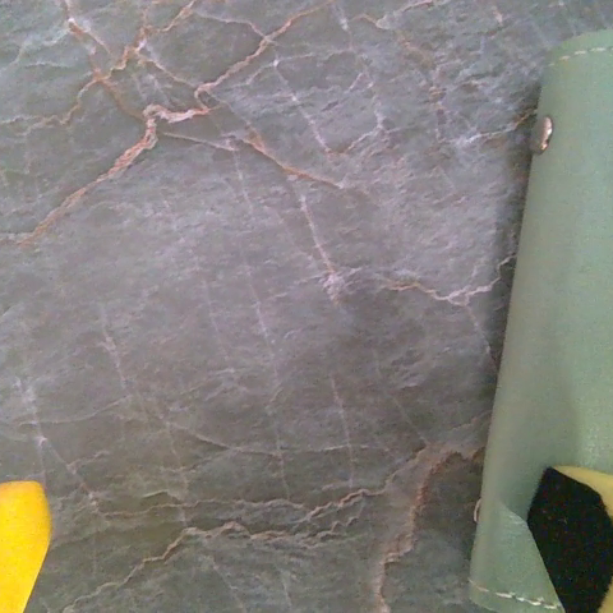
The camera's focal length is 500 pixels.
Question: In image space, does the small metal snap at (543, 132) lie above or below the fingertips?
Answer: In the picture, the small metal snap at (543, 132) is above the fingertips.

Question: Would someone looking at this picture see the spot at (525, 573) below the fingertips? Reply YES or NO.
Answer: YES.

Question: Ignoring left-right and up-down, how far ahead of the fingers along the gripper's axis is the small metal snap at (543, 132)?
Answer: About 2.6 cm along the axis.

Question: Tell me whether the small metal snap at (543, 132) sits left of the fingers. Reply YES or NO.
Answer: NO

